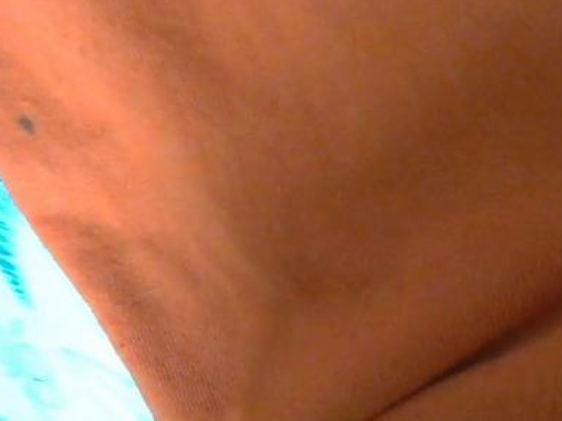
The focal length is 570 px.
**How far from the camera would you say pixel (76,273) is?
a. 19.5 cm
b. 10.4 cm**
b.

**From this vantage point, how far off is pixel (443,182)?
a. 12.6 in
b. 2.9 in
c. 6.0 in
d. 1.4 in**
b.

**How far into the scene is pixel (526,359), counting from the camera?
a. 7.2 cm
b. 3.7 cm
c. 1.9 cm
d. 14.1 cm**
a.

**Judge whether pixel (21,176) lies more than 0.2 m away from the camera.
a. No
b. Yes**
a.

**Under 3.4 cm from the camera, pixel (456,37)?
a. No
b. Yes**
a.

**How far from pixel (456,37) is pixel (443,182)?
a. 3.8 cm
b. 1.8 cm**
b.

